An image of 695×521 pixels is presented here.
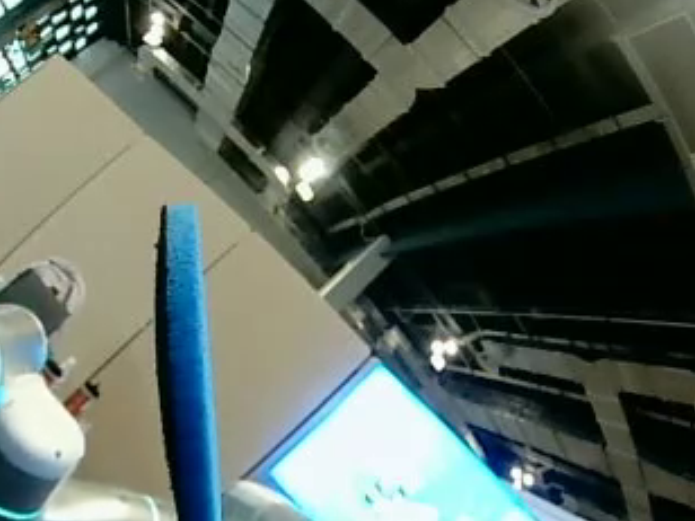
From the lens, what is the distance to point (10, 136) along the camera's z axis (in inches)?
77.52

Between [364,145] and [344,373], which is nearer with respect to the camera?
[344,373]

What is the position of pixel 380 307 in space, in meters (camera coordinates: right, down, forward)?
(0.613, 0.859, 8.880)

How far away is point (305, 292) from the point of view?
85.50 inches

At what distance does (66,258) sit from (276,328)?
3.416 ft

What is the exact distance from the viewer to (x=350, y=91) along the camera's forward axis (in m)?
6.530

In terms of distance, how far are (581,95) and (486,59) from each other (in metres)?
1.115

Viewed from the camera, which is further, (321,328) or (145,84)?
(145,84)

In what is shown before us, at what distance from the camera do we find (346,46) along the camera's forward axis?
591.5cm

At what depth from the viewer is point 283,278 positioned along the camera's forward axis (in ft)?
7.113

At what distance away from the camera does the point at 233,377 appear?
200.8 cm

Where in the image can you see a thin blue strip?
(181, 420)

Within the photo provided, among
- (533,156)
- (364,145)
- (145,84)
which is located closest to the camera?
(533,156)

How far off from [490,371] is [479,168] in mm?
4003

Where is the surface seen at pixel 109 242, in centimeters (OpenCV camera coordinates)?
(-108.7, -11.5, 202.4)

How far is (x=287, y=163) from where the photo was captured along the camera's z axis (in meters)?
8.623

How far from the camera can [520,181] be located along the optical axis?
18.817 ft

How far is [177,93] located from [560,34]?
6.959m
